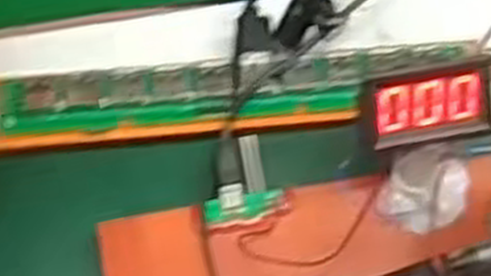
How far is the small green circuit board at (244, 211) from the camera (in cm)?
39.4
